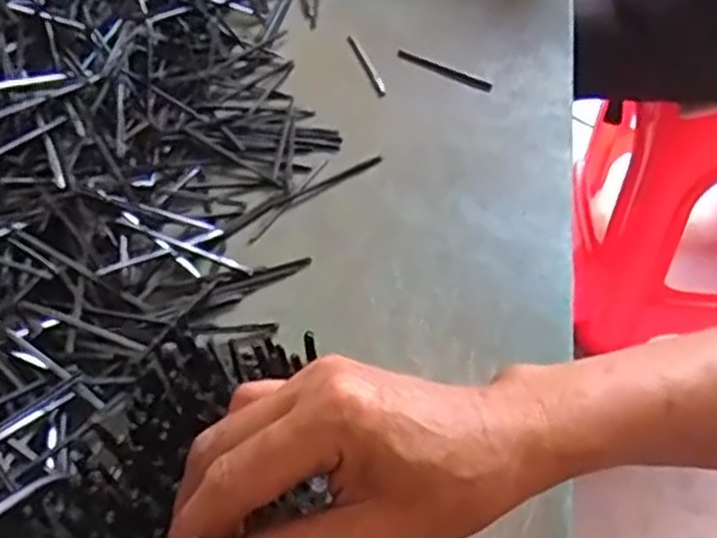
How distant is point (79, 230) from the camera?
52.8 centimetres

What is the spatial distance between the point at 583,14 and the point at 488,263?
0.447 m

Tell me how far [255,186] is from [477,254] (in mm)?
180

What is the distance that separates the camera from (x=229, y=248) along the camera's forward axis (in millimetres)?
564

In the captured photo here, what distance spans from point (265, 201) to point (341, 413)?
0.360m

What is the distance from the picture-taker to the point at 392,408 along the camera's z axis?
25.4 centimetres

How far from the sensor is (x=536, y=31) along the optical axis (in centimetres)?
73.4

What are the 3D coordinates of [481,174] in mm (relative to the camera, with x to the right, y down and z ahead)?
(96, -74, 607)

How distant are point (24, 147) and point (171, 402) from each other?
0.948ft

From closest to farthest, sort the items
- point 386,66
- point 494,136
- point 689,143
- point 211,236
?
point 211,236, point 494,136, point 386,66, point 689,143

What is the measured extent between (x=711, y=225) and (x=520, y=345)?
41.51 inches

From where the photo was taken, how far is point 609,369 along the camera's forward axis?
0.295 m

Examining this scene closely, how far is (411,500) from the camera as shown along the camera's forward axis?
0.254 metres

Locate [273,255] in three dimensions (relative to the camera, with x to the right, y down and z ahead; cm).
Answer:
(-5.9, -0.9, 55.7)

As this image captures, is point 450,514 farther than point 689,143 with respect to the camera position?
No

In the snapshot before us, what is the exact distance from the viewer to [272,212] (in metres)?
0.581

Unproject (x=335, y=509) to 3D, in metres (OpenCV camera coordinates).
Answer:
(-0.007, 0.079, 0.261)

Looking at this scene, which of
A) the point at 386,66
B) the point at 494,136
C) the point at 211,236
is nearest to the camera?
the point at 211,236

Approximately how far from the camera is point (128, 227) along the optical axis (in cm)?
54.2

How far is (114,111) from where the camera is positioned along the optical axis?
60.2 centimetres

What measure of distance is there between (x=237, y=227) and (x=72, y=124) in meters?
0.134

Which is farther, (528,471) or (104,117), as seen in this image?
(104,117)

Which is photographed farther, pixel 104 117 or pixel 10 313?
pixel 104 117
